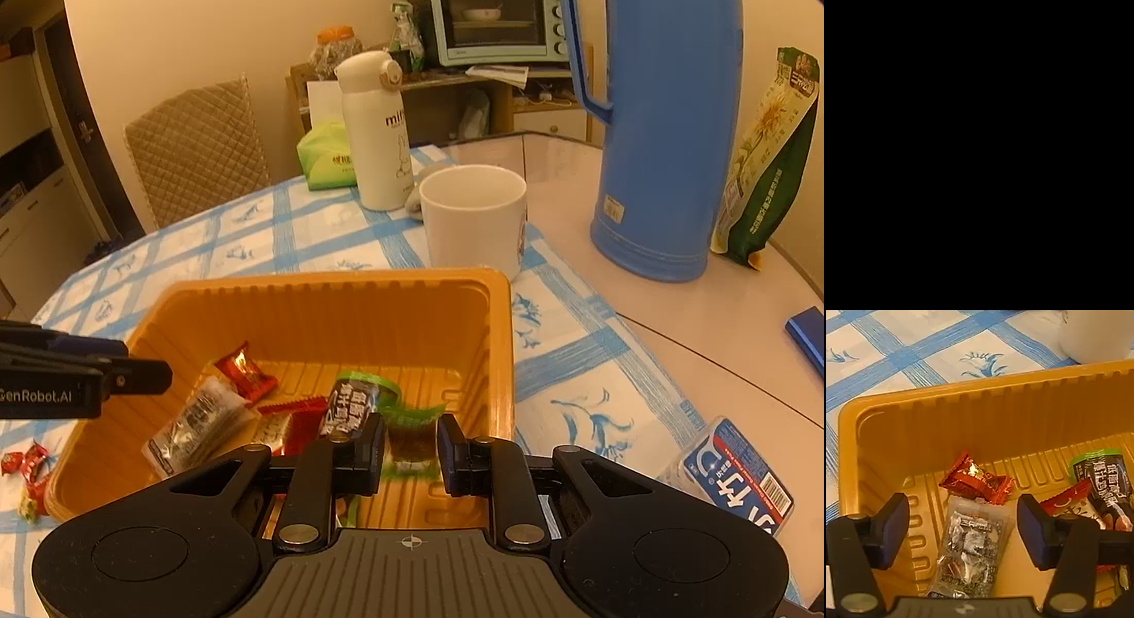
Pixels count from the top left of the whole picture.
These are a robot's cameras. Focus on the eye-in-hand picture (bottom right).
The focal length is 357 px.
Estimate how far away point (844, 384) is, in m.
0.336
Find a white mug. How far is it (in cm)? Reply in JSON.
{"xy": [1101, 313], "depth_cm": 29.6}
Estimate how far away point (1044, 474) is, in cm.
27.3
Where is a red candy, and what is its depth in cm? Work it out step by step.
Location: (976, 478)
Opposite edges: (950, 469), (1007, 500)
Span in pixels = √((1007 − 950)² + (500 − 469)²) = 65 px
Physical span ≈ 4.7 cm
Distance from the camera = focal length × physical span ÷ span in pixels = 357 × 4.7 ÷ 65 = 25.8 cm
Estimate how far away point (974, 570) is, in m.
0.203
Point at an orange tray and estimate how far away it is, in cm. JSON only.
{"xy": [1021, 407], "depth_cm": 25.6}
